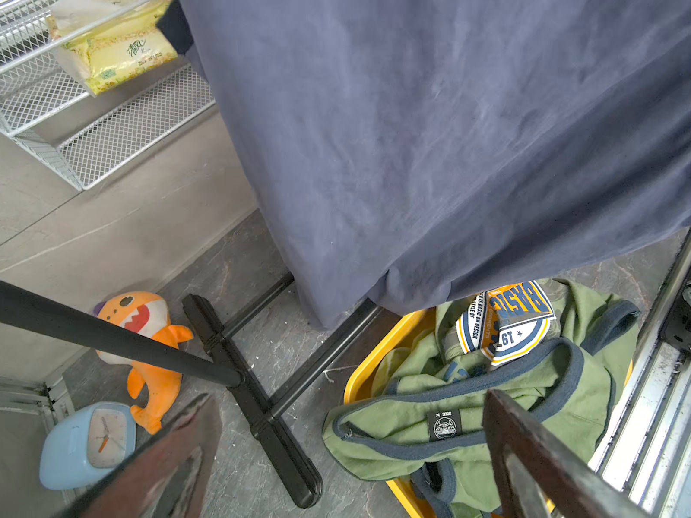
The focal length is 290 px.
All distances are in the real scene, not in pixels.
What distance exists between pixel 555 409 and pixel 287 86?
15.22 inches

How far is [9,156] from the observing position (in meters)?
0.383

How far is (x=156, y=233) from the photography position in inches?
22.91

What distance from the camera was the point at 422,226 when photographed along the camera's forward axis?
0.250 metres

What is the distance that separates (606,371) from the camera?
32.9 cm

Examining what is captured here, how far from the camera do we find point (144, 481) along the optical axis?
0.067 meters

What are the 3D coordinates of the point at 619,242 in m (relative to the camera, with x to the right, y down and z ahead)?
(0.203, -0.012, 0.211)

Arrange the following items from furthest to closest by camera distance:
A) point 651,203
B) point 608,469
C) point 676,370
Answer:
1. point 676,370
2. point 608,469
3. point 651,203

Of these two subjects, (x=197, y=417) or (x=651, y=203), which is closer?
(x=197, y=417)

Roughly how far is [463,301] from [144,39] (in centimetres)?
49.4

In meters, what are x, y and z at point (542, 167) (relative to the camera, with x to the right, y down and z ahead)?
(0.152, -0.066, 0.219)

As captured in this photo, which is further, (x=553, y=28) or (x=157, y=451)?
(x=553, y=28)

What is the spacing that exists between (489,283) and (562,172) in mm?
105

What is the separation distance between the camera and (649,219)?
0.196 meters

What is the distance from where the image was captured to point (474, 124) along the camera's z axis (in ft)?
0.581

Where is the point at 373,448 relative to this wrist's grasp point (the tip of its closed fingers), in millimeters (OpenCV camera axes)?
(32, 160, 250)

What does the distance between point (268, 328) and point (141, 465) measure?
0.490 metres

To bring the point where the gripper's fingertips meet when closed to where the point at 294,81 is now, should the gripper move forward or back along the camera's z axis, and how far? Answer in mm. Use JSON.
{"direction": "forward", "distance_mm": 34}

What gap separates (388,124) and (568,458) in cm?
15.9

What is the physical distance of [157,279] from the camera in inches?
24.93

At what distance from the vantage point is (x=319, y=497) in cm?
41.2

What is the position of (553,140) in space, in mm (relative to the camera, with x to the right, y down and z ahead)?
(151, -81, 206)

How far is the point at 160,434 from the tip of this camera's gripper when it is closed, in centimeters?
5.4

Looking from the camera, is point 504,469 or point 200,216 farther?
point 200,216

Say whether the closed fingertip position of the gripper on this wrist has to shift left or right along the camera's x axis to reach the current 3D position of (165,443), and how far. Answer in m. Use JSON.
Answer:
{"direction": "left", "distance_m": 0.047}

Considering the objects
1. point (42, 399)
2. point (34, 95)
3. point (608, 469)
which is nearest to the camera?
point (34, 95)

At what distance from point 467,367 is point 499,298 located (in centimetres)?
9.3
